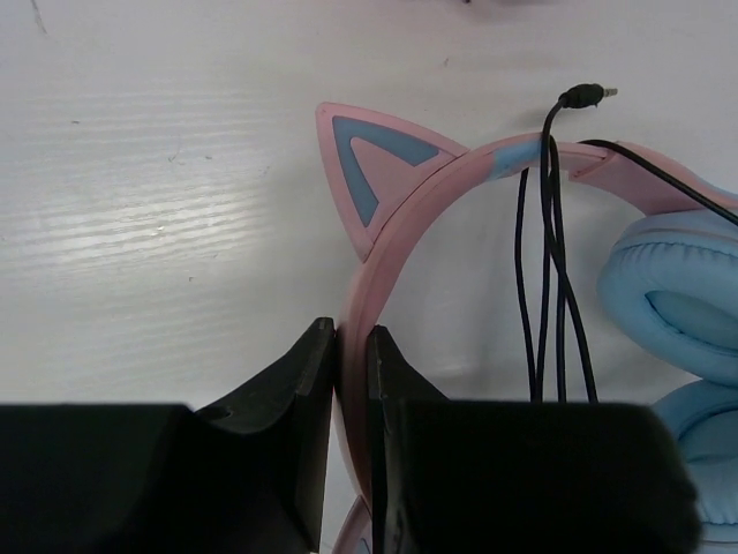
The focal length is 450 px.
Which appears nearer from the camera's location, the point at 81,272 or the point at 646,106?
the point at 81,272

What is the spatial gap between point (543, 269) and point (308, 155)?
13.1 cm

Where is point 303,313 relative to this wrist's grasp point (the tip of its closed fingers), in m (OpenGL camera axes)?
(-0.025, 0.001, -0.070)

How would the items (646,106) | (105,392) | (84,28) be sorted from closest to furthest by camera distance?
1. (84,28)
2. (105,392)
3. (646,106)

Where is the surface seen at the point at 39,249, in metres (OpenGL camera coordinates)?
(-0.143, 0.014, -0.195)

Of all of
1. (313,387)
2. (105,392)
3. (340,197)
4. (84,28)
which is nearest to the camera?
(313,387)

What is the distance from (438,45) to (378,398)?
187mm

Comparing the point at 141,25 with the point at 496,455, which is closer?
the point at 496,455

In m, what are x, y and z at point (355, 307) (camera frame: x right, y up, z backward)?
(-0.004, -0.008, -0.136)

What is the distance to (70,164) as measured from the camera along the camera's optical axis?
0.192 m

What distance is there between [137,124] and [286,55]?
0.071m

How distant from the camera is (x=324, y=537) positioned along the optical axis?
0.777ft

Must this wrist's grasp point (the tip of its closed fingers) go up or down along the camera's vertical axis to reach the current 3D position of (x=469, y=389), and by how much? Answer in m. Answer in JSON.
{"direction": "down", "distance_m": 0.041}

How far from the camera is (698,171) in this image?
246 millimetres

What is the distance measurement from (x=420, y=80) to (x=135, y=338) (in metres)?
0.179

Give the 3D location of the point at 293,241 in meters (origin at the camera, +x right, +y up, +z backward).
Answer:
(-0.035, 0.018, -0.213)

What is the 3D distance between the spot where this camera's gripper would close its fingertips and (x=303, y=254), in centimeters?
7.6

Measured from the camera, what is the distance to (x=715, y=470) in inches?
6.45

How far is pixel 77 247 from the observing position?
197mm

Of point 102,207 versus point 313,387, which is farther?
point 102,207

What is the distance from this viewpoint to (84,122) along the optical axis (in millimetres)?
191

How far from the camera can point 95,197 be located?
195 mm

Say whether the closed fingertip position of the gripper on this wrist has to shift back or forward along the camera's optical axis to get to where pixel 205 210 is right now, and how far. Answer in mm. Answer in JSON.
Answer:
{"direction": "forward", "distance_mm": 55}

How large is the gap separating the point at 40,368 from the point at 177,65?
148 millimetres

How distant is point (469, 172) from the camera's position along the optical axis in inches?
5.87

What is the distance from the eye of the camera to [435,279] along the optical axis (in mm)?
228

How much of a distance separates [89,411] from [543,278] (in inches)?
8.93
